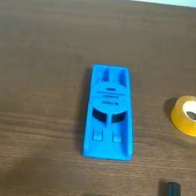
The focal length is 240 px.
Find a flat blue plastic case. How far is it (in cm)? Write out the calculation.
Pixel: (109, 121)
Edge pixels: (87, 110), (132, 114)
Apparent size = √((132 - 87)² + (114 - 110)²) = 45 px
True size ≈ 5.3 cm
Depth = focal length × true size / apparent size = 240 × 5.3 / 45 = 28.3 cm
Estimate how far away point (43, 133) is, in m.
0.275
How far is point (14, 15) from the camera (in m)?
0.481
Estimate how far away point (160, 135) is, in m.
0.293
